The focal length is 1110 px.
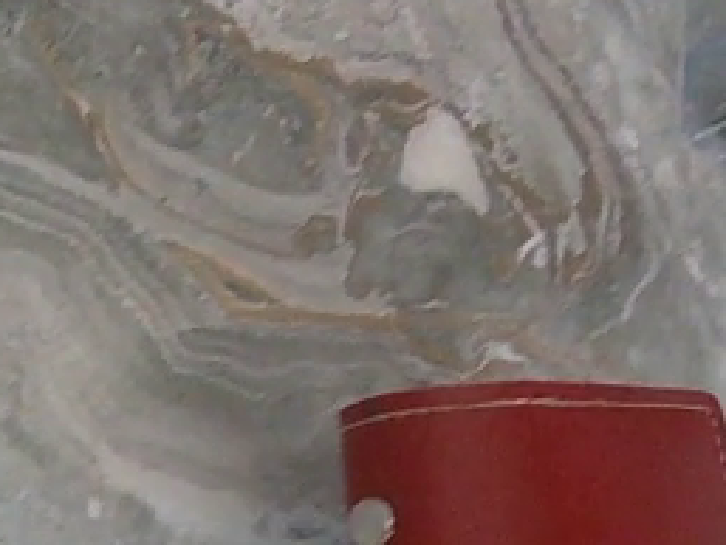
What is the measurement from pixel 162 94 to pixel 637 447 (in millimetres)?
88

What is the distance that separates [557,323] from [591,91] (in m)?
0.052

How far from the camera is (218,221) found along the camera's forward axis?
172 millimetres

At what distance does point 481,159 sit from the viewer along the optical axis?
211mm

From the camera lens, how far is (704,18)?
0.266 m

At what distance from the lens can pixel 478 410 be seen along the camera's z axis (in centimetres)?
14.7

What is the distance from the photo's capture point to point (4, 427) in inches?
5.79

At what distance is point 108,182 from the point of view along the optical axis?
162 millimetres

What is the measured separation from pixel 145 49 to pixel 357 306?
5.4 centimetres

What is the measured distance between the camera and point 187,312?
0.547ft

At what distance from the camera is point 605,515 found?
0.493 feet

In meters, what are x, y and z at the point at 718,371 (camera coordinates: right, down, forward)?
(0.081, 0.023, 0.249)

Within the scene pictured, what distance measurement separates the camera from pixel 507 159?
8.45 inches

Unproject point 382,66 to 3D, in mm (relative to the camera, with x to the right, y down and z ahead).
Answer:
(4, -37, 198)

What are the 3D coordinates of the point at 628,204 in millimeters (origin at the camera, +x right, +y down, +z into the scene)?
(57, -15, 237)

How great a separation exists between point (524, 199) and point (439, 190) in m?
0.022

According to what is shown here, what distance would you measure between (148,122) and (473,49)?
0.241 feet

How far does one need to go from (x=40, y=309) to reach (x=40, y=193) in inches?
0.63
